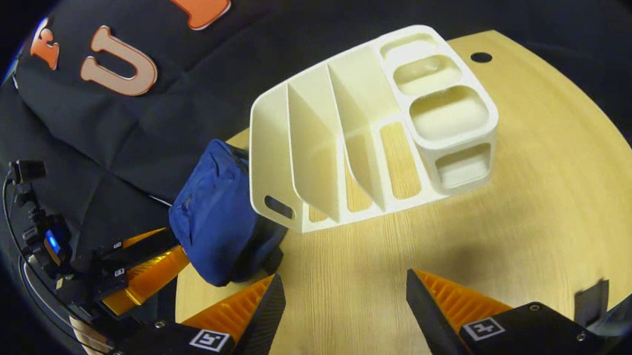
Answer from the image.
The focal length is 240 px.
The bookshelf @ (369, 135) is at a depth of 43.6 cm.
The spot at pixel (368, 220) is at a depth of 37.2 cm.
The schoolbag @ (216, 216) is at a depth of 44.9 cm.
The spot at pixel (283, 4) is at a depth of 36.9 cm.
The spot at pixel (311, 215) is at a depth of 44.8 cm.
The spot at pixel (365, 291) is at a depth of 31.1 cm.
